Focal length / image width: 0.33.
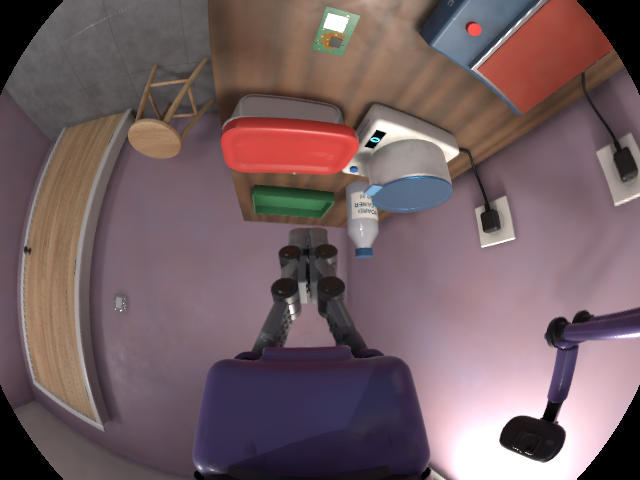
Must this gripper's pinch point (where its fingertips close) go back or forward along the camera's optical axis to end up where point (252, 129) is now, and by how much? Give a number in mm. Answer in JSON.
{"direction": "forward", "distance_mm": 64}

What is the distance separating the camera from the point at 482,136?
0.260 meters

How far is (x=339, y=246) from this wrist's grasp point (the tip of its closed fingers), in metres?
0.968

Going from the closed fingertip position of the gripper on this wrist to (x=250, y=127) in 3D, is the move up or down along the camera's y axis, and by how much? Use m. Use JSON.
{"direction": "up", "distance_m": 0.124}

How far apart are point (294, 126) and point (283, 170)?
89 mm

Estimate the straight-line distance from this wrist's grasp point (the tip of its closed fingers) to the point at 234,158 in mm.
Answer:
189

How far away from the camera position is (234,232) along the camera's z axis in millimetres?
970

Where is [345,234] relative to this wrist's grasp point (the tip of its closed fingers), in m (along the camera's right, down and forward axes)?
(0.142, -0.035, 0.985)

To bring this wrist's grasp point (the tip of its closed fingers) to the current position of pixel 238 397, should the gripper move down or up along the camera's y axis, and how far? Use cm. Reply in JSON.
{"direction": "down", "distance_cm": 3.5}

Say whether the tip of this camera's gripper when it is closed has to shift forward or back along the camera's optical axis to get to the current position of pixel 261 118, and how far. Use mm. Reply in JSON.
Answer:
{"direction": "forward", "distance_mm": 67}

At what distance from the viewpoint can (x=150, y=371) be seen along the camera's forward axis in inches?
27.07

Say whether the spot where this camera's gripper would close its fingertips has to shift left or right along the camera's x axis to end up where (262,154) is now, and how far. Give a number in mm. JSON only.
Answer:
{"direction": "left", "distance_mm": 66}

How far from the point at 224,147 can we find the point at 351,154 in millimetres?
159

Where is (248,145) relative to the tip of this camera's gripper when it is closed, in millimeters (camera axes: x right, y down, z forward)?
(-78, -119, 95)

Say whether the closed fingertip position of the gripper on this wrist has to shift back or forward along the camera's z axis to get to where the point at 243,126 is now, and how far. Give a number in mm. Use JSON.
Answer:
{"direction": "forward", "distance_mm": 59}

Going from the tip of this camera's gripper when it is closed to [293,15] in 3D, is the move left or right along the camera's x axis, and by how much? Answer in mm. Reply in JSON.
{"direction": "left", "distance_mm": 18}

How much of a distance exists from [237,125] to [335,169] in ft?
0.504

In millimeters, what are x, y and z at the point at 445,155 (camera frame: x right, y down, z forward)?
(198, -133, 275)

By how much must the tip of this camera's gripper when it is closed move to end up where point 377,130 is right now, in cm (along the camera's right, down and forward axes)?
(8.1, -14.7, 11.0)

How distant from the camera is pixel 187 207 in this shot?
0.929 m
